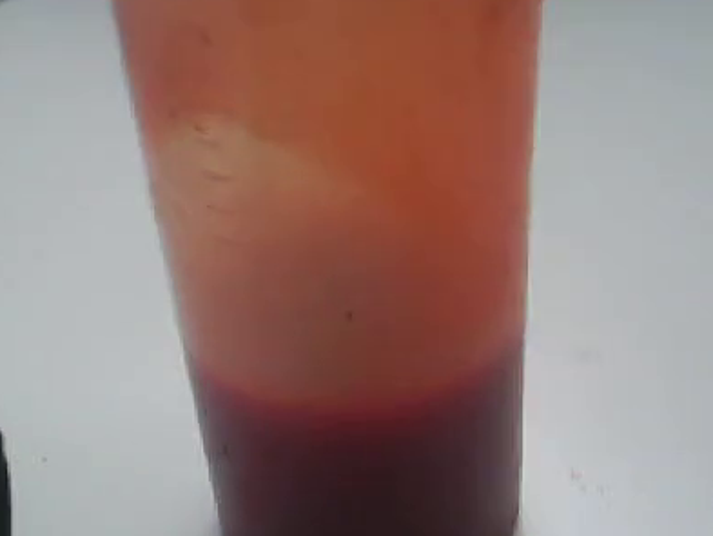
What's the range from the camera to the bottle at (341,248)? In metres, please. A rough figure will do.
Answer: 0.14 metres or so.
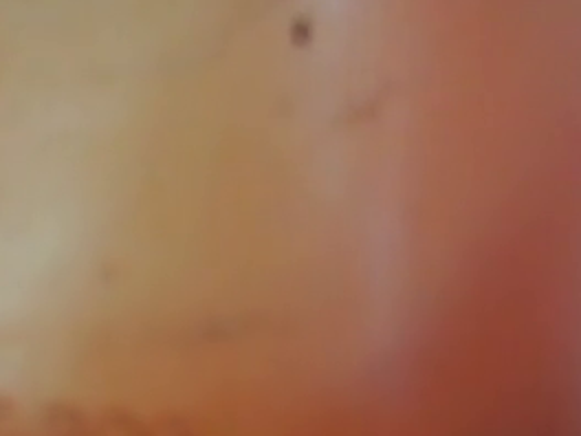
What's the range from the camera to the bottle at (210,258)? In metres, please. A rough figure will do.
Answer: 0.06 metres or so.
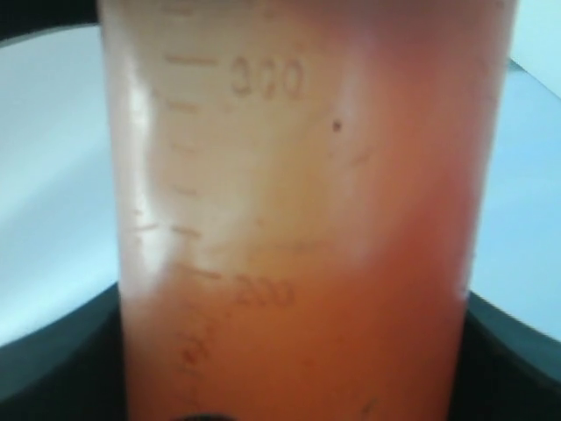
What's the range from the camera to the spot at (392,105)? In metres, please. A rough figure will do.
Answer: 0.06 metres or so.
